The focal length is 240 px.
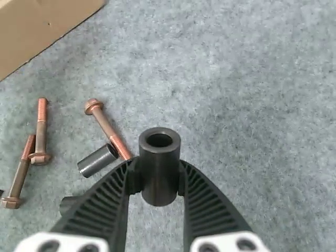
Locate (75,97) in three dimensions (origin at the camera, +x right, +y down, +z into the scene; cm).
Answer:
(-10.8, -3.2, 26.3)

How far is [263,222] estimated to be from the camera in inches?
7.75

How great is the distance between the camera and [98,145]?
0.24 m

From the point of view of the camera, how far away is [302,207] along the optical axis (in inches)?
7.69

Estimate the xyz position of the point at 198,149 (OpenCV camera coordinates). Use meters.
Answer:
(0.024, 0.021, 0.223)

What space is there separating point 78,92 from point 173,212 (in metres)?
0.16

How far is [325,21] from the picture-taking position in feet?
0.78

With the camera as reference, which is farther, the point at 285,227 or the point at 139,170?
the point at 285,227

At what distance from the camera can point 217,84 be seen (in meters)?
0.24

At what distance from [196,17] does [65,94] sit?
170mm

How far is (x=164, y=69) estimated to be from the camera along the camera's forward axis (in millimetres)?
253

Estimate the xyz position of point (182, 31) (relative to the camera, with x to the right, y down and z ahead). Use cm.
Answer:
(1.0, -10.4, 26.2)

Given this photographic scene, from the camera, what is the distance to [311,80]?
0.22 m

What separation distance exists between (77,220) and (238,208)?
0.508 ft

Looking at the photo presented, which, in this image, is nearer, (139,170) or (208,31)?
(139,170)

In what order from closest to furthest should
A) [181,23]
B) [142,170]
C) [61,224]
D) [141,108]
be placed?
[61,224], [142,170], [141,108], [181,23]

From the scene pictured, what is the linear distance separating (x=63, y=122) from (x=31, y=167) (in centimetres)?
5.6

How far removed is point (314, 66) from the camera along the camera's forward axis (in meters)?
0.23

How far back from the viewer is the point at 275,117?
219 mm

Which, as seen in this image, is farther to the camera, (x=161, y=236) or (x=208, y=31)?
(x=208, y=31)

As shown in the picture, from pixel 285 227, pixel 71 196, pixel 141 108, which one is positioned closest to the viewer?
pixel 285 227

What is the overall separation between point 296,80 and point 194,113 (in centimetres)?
10.2

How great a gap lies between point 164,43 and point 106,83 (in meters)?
0.08
